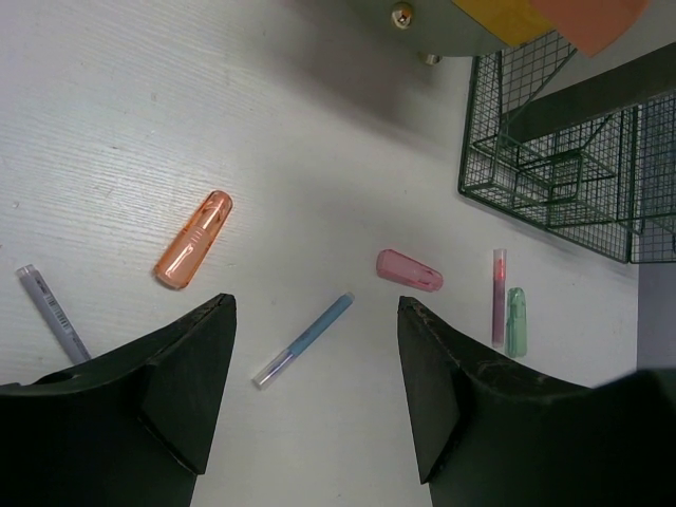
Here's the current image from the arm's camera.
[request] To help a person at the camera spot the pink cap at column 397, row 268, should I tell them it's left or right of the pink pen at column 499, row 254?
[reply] left
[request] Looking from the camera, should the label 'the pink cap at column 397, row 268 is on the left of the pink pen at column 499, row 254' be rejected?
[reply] no
